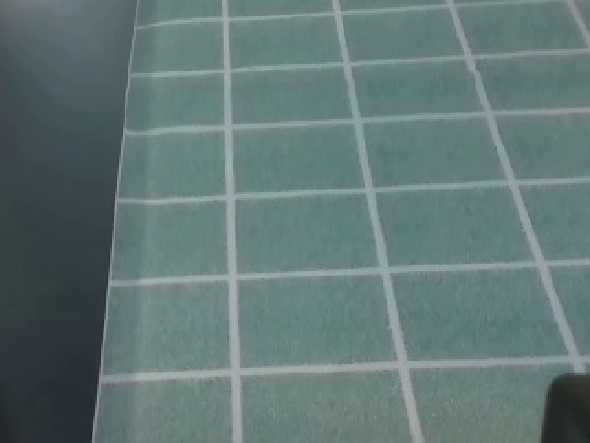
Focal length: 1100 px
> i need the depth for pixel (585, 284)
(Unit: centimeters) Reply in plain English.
In this image, the depth of pixel (585, 284) is roughly 35.6 centimeters.
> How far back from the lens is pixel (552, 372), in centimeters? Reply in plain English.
Looking through the camera, pixel (552, 372) is about 33.0 centimeters away.
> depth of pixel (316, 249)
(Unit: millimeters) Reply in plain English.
Pixel (316, 249) appears at a camera distance of 369 millimeters.
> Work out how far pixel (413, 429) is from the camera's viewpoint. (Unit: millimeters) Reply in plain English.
Pixel (413, 429) is at a depth of 315 millimeters.
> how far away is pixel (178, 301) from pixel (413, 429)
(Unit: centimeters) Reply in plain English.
The Euclidean distance from pixel (413, 429) to pixel (178, 301) measures 8.4 centimeters.
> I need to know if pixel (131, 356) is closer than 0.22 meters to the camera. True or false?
false
